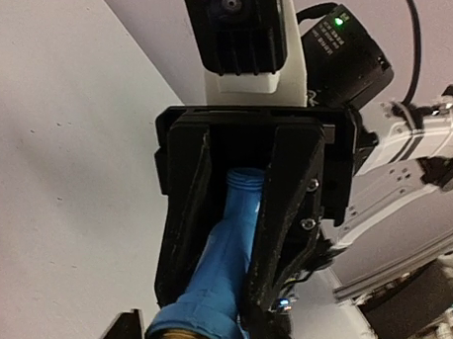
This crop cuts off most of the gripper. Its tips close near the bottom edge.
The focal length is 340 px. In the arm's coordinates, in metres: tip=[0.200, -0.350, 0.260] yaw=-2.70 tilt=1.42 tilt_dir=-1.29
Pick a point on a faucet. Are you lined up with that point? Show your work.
Faucet: pixel (228, 249)
Going straight down, the gripper lands at: (201, 324)
Gap right in the image ~ 0.002 m
Gap up in the image ~ 0.025 m
Image right, in the arm's axes = (cos(yaw), sin(yaw)) = (cos(-2.70), sin(-2.70)) = (-0.904, -0.427)
Image up, in the arm's axes = (-sin(yaw), cos(yaw)) = (0.427, -0.904)
Move = gap right * image right + gap up * image up = 0.002 * (-0.904, -0.427) + 0.025 * (0.427, -0.904) = (0.009, -0.023) m
Goal = tip + move = (0.200, -0.350) + (0.009, -0.023) = (0.209, -0.373) m
Distance to move = sqrt(0.009**2 + (-0.023)**2) = 0.025 m
Lined up (within 0.02 m)? 0.025 >= 0.02, so no
